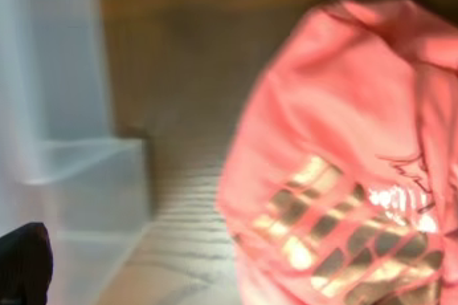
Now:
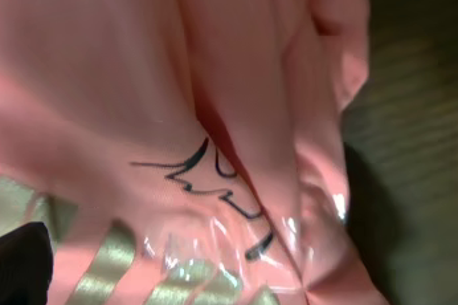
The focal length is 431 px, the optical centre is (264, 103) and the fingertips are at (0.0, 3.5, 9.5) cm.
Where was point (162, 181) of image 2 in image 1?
[389, 168]
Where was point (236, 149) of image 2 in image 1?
[427, 160]
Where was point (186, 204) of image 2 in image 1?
[396, 181]
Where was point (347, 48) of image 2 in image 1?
out of view
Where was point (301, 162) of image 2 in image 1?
[451, 172]
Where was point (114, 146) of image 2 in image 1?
[371, 148]
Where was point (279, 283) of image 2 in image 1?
[430, 229]
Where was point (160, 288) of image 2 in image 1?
[369, 221]
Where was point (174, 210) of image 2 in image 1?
[389, 183]
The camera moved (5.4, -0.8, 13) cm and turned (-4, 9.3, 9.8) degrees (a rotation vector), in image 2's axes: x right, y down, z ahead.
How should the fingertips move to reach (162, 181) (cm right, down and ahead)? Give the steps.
Match in image 1: (389, 168)
Lens distortion: small
Without the rotation = (389, 168) rotated by (4, -9.3, -9.8) degrees = (322, 120)
Shift in x = 322 - 162 = 160 px
Pixels from centre = 322 - 264 = 58 px
Depth = (focal length * move right - pixels from centre * move ahead) / shift = (431 * 5.4 - 58 * 13) / 160 = (2327.4 - 754) / 160 = 1573.4 / 160 = 9.8 cm
Right of the camera = (x - centre x) * depth / focal length = (162 - 264) * 9.8 / 431 = -2.3 cm
Down from the camera = (y - centre y) * depth / focal length = (181 - 103) * 9.8 / 431 = 1.8 cm
From the fingertips = (right, down, depth) - fingertips = (-2.3, 1.8, 9.8) - (0.0, 3.5, 9.5) = (-2.3, -1.7, 0.3) cm
Would the fingertips close on that exact spot? maybe
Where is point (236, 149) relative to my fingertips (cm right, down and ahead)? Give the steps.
Match in image 1: (427, 160)
Lens distortion: small
Without the rotation = (427, 160) rotated by (4, -9.3, -9.8) degrees = (355, 106)
Shift in x = 355 - 236 = 119 px
Pixels from centre = 355 - 264 = 91 px
Depth = (focal length * move right - pixels from centre * move ahead) / shift = (431 * 5.4 - 91 * 13) / 119 = (2327.4 - 1183) / 119 = 1144.4 / 119 = 9.6 cm
Right of the camera = (x - centre x) * depth / focal length = (236 - 264) * 9.6 / 431 = -0.6 cm
Down from the camera = (y - centre y) * depth / focal length = (149 - 103) * 9.6 / 431 = 1.0 cm
From the fingertips = (right, down, depth) - fingertips = (-0.6, 1.0, 9.6) - (0.0, 3.5, 9.5) = (-0.6, -2.5, 0.1) cm
Would the fingertips close on that exact spot? no
